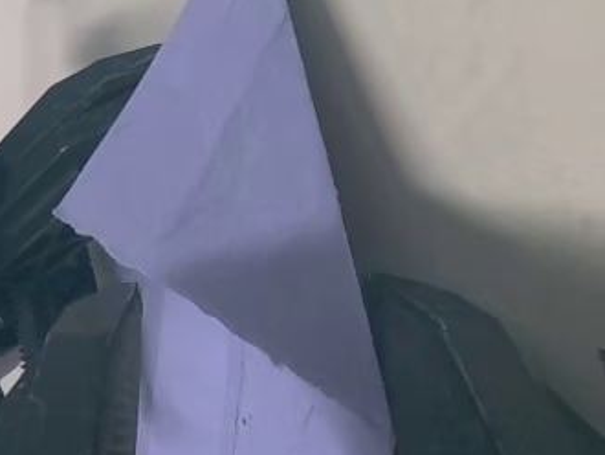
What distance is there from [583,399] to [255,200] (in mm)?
49

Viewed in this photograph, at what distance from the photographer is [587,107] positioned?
8.2cm

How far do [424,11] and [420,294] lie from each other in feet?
0.127

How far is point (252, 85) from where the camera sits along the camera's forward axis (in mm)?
110

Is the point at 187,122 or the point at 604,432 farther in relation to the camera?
the point at 187,122

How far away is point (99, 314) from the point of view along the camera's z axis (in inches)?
3.13

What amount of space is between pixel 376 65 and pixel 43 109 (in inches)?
4.11

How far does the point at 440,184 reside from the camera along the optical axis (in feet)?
0.319

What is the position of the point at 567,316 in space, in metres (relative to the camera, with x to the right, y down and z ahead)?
(0.030, 0.010, 0.086)

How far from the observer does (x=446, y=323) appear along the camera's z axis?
3.00 inches

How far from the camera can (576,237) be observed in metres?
0.084

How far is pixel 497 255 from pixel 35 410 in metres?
0.057

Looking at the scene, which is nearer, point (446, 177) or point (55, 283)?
point (446, 177)

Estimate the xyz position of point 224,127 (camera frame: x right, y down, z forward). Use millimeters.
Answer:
(-13, -16, 115)

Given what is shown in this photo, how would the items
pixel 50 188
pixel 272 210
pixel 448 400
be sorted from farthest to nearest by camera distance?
1. pixel 50 188
2. pixel 272 210
3. pixel 448 400

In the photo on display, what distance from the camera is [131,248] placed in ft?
0.385

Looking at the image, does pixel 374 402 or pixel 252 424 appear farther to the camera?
pixel 252 424

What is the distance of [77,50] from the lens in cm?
23.3

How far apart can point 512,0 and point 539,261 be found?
0.031m

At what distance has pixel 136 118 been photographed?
0.441ft

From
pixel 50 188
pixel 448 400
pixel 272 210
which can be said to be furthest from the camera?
pixel 50 188

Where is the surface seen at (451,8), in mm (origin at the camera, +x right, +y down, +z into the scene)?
(19, -28, 94)
